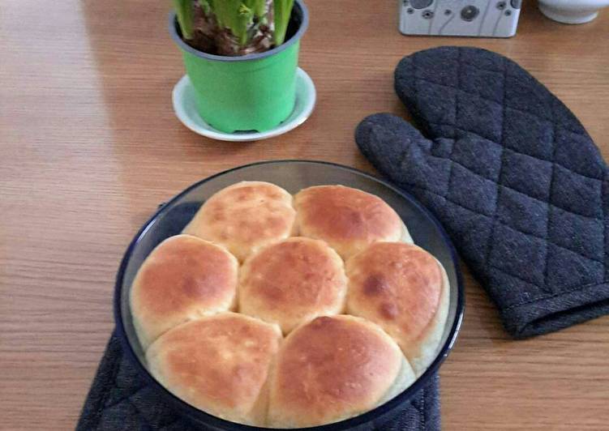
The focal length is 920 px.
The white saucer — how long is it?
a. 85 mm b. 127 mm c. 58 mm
b.

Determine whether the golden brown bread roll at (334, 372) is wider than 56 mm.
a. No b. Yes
b.

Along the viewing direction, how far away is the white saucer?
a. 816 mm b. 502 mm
a.

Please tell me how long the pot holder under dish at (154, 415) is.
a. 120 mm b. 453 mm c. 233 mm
c.

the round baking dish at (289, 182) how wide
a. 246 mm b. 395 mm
a.

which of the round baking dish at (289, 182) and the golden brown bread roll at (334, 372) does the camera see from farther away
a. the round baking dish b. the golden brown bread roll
a.

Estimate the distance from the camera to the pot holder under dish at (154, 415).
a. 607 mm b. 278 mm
a.

